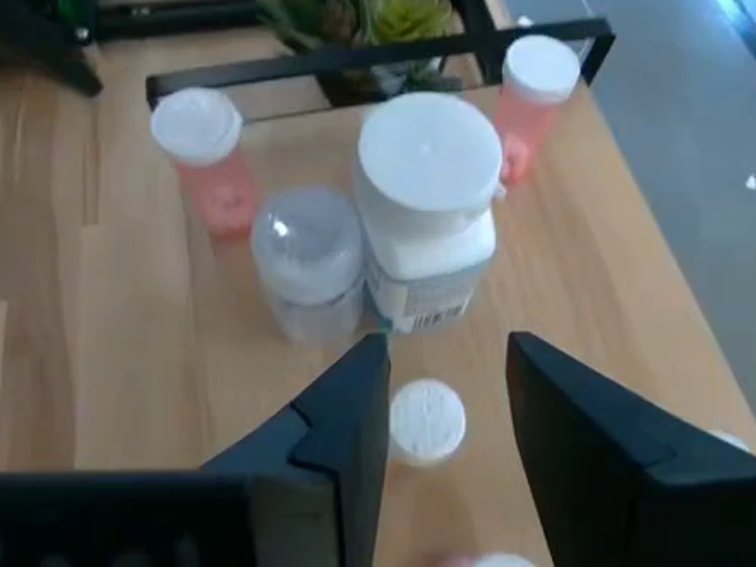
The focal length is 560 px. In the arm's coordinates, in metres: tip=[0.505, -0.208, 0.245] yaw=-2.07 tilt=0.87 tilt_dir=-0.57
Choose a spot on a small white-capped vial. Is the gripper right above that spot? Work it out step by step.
Small white-capped vial: pixel (426, 422)
Where the gripper would land: (438, 390)
Gap right in the image ≈ -0.003 m
Gap up in the image ≈ -0.007 m
Image right, in the arm's axes = (cos(yaw), sin(yaw)) = (cos(-2.07), sin(-2.07)) = (-0.479, -0.878)
Image up, in the arm's axes = (-sin(yaw), cos(yaw)) = (0.878, -0.479)
Move = gap right × image right + gap up × image up = -0.003 × (-0.479, -0.878) + (-0.007) × (0.878, -0.479) = (-0.005, 0.006) m
New position = tip + move = (0.505, -0.208) + (-0.005, 0.006) = (0.500, -0.202) m
Length of the move = √((-0.005)² + 0.006²) = 0.008 m
Lined up (within 0.02 m)? 0.008 < 0.02, so yes
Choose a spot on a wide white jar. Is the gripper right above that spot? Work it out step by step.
Wide white jar: pixel (427, 208)
Where the gripper would land: (438, 390)
Gap right in the image ≈ -0.003 m
Gap up in the image ≈ 0.043 m
Image right, in the arm's axes = (cos(yaw), sin(yaw)) = (cos(-2.07), sin(-2.07)) = (-0.479, -0.878)
Image up, in the arm's axes = (-sin(yaw), cos(yaw)) = (0.878, -0.479)
Move = gap right × image right + gap up × image up = -0.003 × (-0.479, -0.878) + 0.043 × (0.878, -0.479) = (0.039, -0.018) m
New position = tip + move = (0.505, -0.208) + (0.039, -0.018) = (0.544, -0.226) m
Length of the move = √(0.039² + (-0.018)²) = 0.043 m
Lined up (within 0.02 m)? 0.043 ≥ 0.02, so no
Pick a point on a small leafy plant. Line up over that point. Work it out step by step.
Small leafy plant: pixel (345, 11)
Where the gripper would land: (438, 390)
Gap right in the image ≈ -0.037 m
Gap up in the image ≈ 0.273 m
Image right, in the arm's axes = (cos(yaw), sin(yaw)) = (cos(-2.07), sin(-2.07)) = (-0.479, -0.878)
Image up, in the arm's axes = (-sin(yaw), cos(yaw)) = (0.878, -0.479)
Move = gap right × image right + gap up × image up = -0.037 × (-0.479, -0.878) + 0.273 × (0.878, -0.479) = (0.257, -0.098) m
New position = tip + move = (0.505, -0.208) + (0.257, -0.098) = (0.762, -0.306) m
Length of the move = √(0.257² + (-0.098)²) = 0.275 m
Lined up before moving (within 0.02 m)? 0.275 ≥ 0.02, so no
